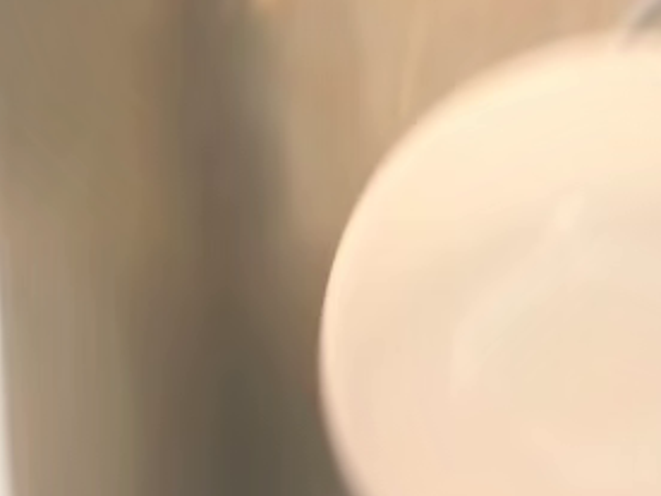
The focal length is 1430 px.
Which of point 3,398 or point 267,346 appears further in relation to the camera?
point 267,346

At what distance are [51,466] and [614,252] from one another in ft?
0.48

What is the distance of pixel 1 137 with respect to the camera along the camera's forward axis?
277mm

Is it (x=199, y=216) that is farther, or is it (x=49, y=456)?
(x=199, y=216)

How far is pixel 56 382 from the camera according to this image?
281 mm

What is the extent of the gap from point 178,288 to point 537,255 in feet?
0.34

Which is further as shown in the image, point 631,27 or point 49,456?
point 631,27

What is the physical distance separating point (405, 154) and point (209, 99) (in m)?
0.12

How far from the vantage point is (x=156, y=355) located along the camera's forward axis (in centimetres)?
35.8

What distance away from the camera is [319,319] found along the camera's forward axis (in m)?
0.43

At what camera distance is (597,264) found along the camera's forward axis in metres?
0.35

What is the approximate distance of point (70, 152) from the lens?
315 millimetres

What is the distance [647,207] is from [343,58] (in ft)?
0.45

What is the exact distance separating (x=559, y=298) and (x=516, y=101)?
0.05m

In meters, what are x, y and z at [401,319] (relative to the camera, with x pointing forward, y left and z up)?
(0.344, -0.017, -0.017)

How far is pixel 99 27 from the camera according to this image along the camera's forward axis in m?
0.36

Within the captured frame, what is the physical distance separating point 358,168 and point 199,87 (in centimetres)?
5.2

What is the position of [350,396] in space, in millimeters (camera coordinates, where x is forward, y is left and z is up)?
(340, -5, -35)

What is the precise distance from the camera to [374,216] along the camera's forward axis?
34.1 cm

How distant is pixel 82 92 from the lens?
0.33 metres

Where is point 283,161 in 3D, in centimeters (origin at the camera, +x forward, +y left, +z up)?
(44.3, 1.4, 2.6)
